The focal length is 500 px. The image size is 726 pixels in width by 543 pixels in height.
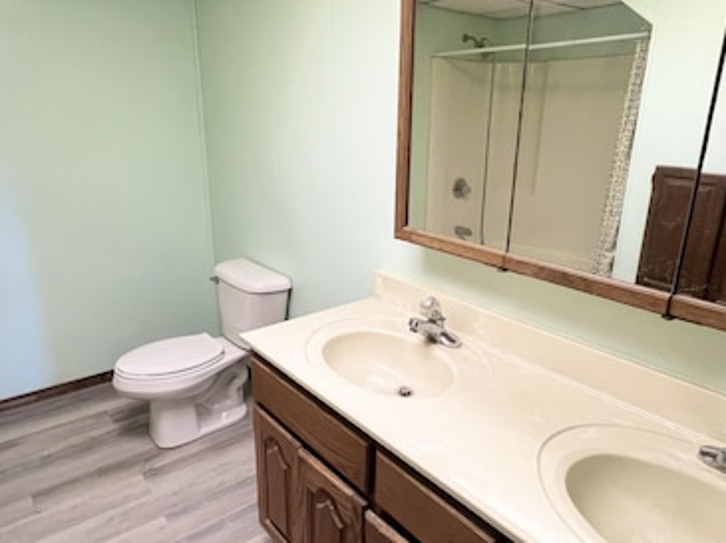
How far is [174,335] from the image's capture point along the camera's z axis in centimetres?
294

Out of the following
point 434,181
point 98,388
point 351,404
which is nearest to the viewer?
point 351,404

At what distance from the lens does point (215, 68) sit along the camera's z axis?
2510mm

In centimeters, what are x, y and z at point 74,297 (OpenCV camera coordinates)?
(-147, 13, 256)

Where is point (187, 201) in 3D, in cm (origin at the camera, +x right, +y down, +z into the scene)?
(-97, -39, 281)

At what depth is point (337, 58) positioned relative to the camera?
179 centimetres

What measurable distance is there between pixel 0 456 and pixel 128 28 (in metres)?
2.03

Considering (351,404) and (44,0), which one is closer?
(351,404)

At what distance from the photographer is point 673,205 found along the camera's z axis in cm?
105

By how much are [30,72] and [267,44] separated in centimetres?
107

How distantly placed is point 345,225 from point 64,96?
1503mm

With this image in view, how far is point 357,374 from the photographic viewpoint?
150 centimetres

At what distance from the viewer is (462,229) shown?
149 cm

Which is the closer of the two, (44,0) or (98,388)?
(44,0)

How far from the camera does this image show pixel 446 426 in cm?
107

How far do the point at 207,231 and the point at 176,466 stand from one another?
1.32 meters

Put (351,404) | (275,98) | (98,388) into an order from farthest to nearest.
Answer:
(98,388) > (275,98) > (351,404)

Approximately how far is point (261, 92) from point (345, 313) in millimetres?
1141

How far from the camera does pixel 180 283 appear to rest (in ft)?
9.51

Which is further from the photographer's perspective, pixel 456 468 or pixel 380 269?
pixel 380 269

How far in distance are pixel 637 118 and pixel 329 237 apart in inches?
47.3

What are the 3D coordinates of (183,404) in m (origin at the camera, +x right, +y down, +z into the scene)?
(-0.82, 0.61, 2.30)

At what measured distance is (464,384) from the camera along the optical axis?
1.25m
